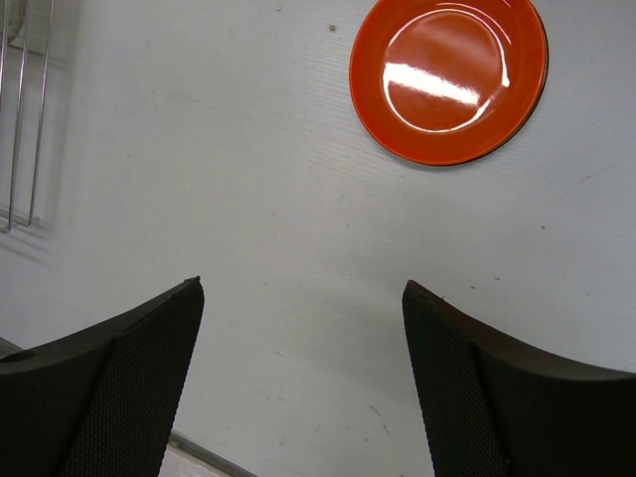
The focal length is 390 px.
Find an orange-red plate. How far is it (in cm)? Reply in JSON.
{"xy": [447, 75], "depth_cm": 32.3}
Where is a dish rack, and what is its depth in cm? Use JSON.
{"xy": [27, 19], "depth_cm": 43.5}
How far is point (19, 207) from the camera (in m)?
0.49
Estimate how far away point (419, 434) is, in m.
0.39
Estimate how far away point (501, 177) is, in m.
0.33
